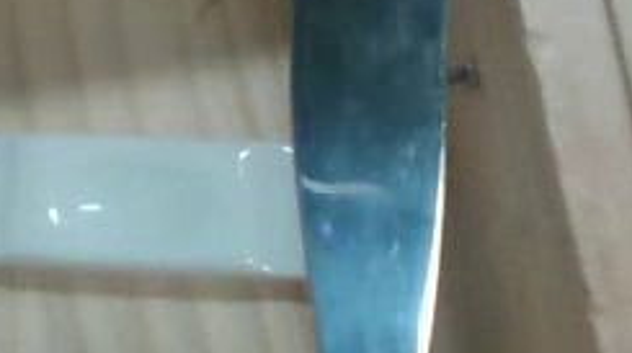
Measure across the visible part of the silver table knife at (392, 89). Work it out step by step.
True size ≈ 1.8 cm
Opposite edges: (292, 89), (449, 90)
Apparent size = √((449 - 292)² + (90 - 89)²) = 157 px
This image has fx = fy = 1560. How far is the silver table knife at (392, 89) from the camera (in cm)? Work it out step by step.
Distance from the camera = focal length × true size / apparent size = 1560 × 1.8 / 157 = 17.9 cm
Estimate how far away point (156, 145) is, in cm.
37.4
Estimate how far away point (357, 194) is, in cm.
18.2
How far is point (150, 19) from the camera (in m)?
0.390
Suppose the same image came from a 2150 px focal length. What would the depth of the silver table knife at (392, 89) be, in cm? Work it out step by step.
Distance from the camera = focal length × true size / apparent size = 2150 × 1.8 / 157 = 24.6 cm
